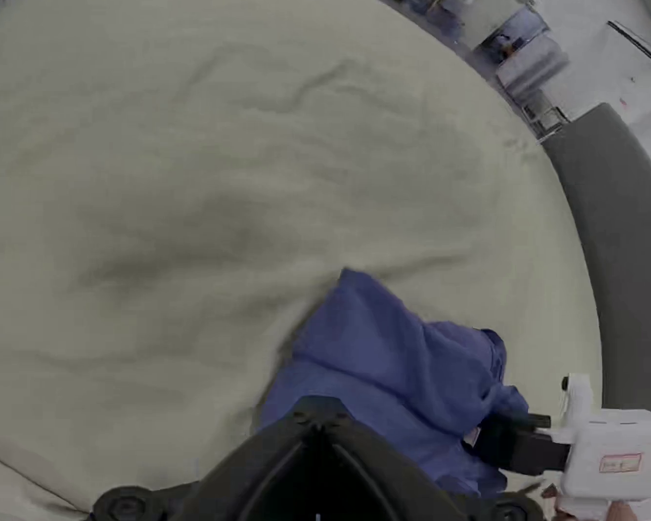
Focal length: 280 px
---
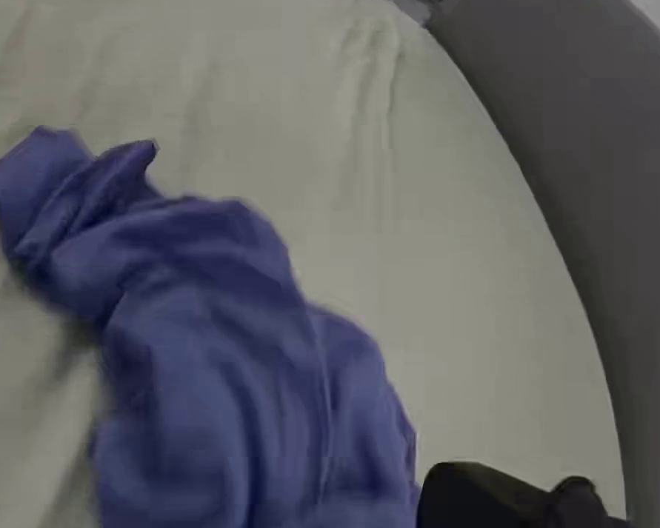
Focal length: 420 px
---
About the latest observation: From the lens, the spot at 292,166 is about 32.4cm away.
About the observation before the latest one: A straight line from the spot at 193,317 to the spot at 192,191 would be 9.5cm long.
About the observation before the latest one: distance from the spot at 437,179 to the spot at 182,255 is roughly 32.0cm
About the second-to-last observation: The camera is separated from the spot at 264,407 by 16.3cm.
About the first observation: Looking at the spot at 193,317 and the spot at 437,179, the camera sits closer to the spot at 193,317.
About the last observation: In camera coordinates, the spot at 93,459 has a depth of 14.1cm.
